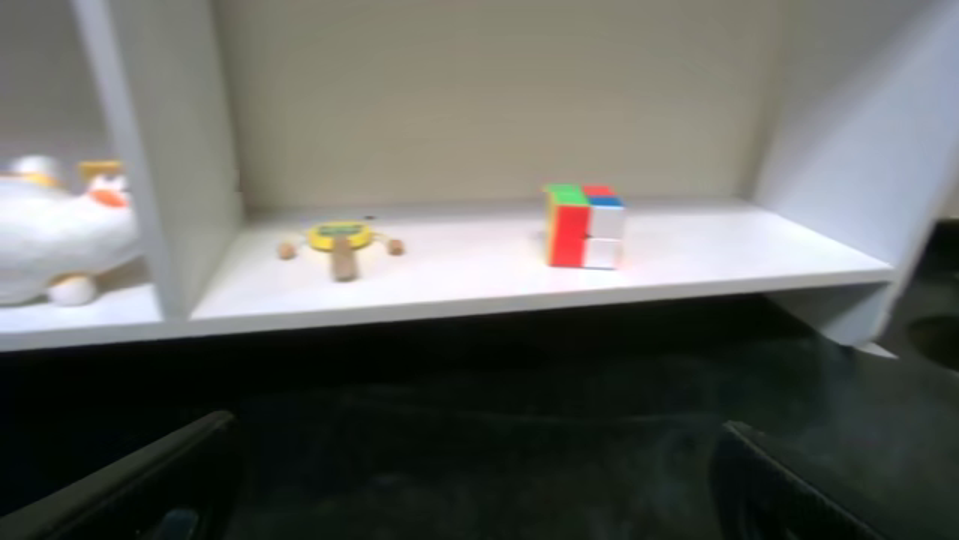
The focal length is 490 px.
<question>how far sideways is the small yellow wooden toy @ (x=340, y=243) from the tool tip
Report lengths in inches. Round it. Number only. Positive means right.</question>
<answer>-4</answer>
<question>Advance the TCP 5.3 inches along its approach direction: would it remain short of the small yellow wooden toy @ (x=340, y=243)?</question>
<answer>yes</answer>
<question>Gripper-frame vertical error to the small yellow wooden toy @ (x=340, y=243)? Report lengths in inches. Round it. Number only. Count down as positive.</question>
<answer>3</answer>
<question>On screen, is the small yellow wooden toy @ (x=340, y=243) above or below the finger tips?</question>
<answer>above</answer>
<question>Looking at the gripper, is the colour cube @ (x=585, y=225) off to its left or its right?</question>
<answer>right</answer>
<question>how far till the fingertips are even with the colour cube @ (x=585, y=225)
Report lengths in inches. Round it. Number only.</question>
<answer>10</answer>
